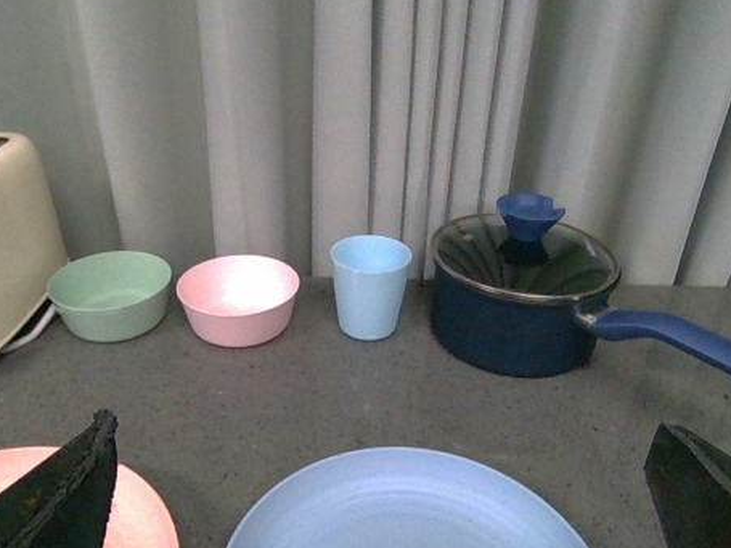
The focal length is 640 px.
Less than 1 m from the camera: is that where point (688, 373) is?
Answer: Yes.
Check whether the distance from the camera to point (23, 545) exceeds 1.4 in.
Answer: Yes.
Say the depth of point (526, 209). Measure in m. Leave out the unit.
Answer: 0.574
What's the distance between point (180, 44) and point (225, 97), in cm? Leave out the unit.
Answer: 7.8
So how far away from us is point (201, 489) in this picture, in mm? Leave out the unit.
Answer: 441
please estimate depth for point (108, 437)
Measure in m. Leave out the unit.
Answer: 0.093
